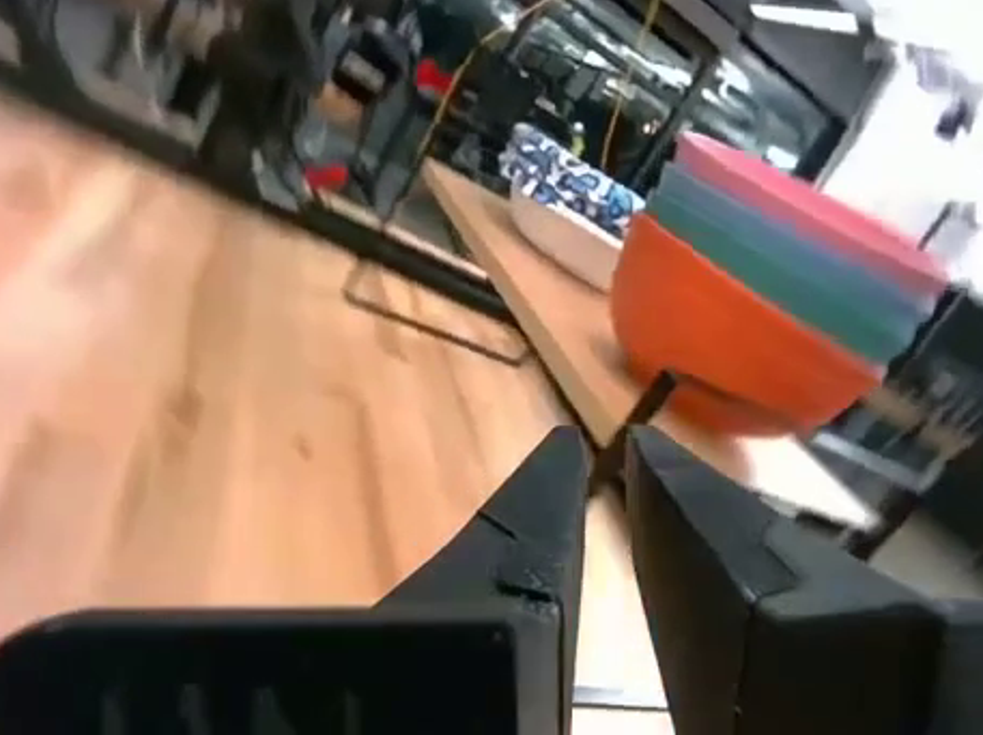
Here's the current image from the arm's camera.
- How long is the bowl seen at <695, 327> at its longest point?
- 122 mm
